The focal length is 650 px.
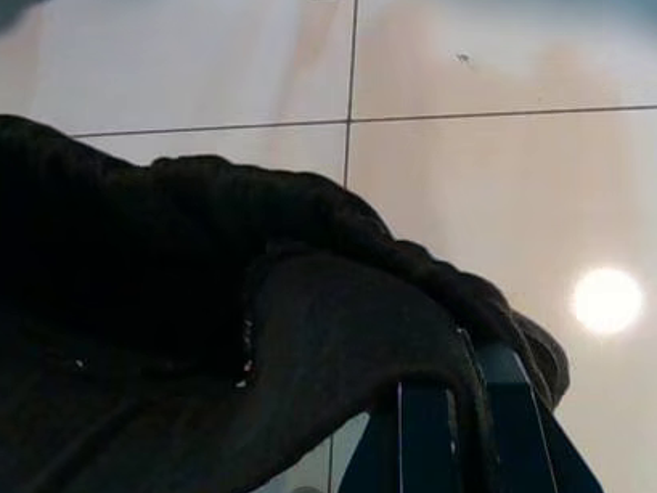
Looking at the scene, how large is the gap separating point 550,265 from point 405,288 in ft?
2.086

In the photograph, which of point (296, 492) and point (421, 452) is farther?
point (296, 492)

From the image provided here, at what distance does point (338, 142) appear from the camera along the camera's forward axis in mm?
808

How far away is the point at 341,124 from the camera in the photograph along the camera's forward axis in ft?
2.666

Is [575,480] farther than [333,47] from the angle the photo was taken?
No

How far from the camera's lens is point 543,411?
83 millimetres

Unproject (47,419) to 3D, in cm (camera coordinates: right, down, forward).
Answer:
(-6.7, 4.2, 16.2)

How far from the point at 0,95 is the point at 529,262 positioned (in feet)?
2.520

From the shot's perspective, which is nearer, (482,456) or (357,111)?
(482,456)

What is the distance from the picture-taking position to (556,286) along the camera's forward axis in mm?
697

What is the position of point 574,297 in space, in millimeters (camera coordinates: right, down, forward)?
(270, 57, 689)

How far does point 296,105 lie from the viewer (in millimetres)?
835

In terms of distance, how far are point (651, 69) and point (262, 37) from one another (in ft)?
1.605

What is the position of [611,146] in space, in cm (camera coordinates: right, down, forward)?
(32.4, -11.4, 71.7)

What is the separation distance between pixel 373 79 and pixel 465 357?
0.759m

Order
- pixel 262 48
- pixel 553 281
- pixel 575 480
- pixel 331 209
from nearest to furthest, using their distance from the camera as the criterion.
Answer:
1. pixel 575 480
2. pixel 331 209
3. pixel 553 281
4. pixel 262 48

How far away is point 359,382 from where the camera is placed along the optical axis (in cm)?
8.5

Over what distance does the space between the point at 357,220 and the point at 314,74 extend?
0.733m

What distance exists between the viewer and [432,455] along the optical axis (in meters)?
0.072

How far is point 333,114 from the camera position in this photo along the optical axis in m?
0.818

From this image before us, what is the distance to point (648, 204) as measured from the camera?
2.269 feet

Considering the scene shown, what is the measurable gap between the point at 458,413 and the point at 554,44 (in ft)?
2.553

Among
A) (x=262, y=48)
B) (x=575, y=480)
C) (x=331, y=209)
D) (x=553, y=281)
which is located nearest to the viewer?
(x=575, y=480)
